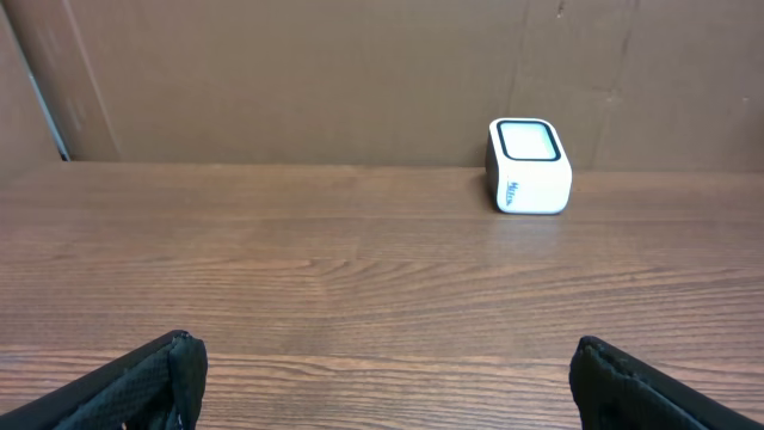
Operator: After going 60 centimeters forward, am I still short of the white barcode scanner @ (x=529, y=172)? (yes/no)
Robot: no
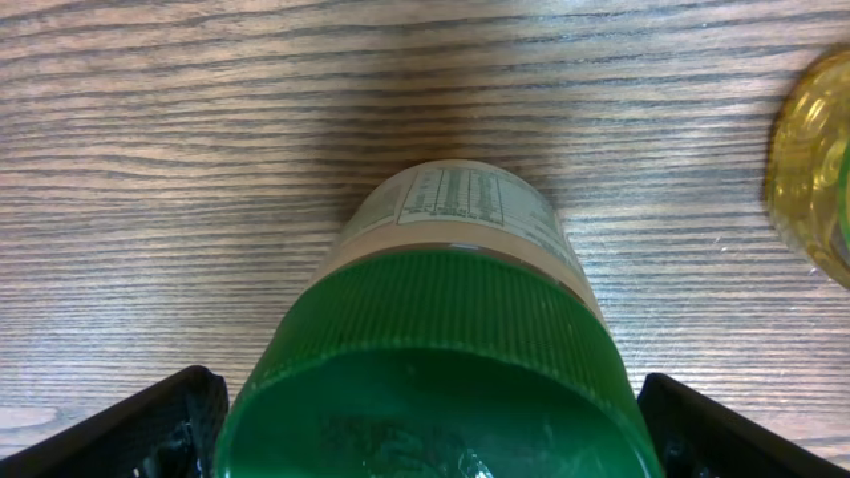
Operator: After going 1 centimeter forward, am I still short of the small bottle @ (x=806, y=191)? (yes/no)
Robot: yes
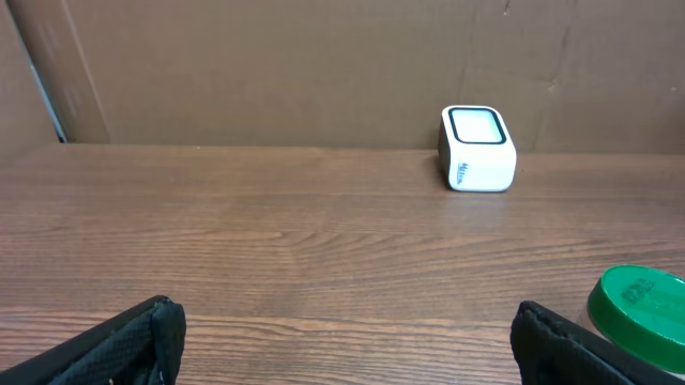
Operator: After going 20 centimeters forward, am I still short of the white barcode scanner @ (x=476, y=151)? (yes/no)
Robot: yes
